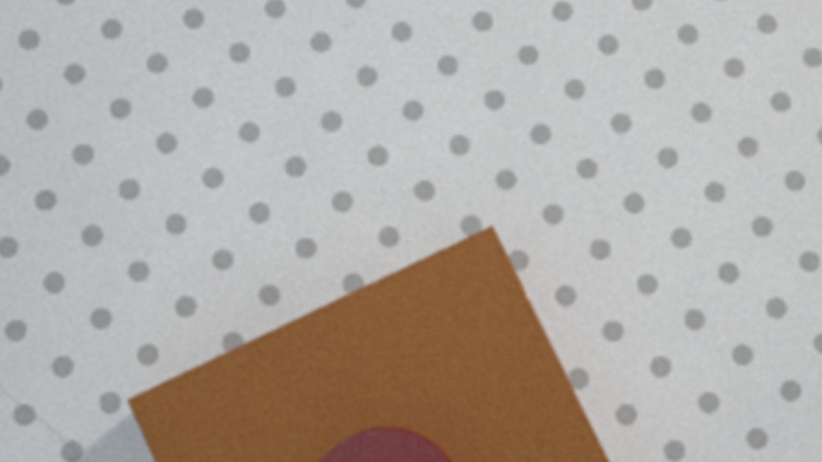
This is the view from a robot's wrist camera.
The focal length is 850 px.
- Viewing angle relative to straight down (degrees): 10
